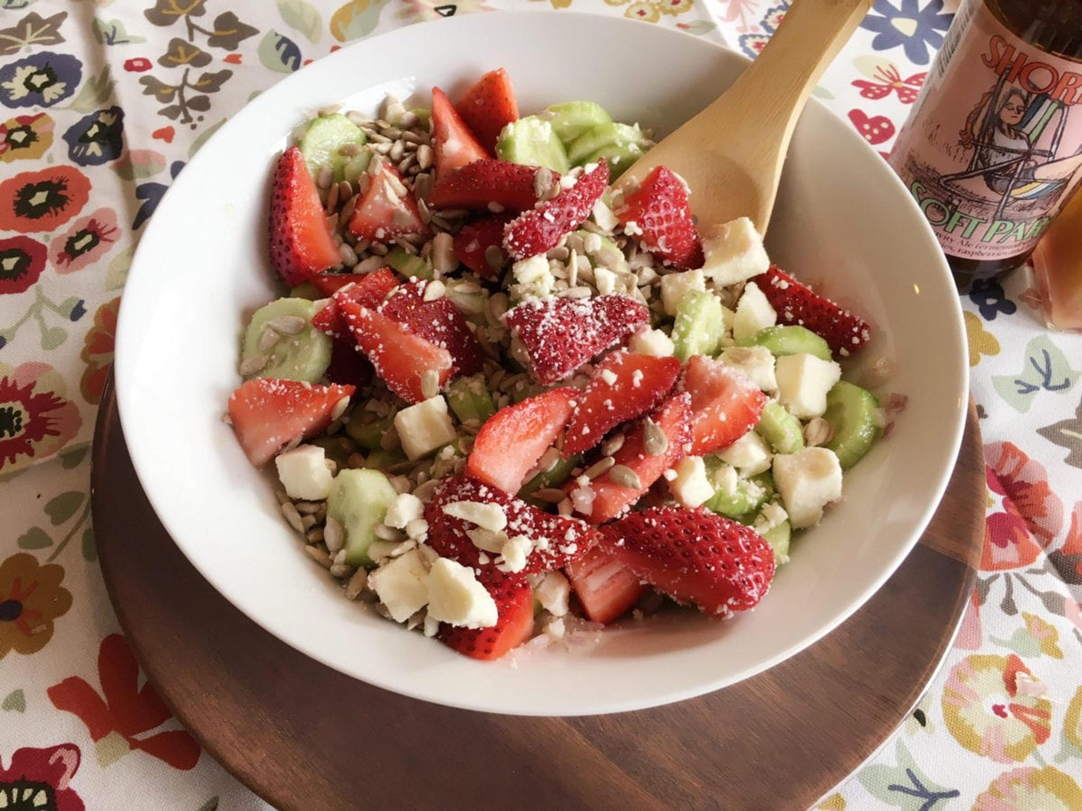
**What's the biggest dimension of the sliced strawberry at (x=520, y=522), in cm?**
4.2

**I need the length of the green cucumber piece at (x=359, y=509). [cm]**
2.5

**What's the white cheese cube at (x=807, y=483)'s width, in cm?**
1.8

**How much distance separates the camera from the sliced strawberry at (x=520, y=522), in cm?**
31.6

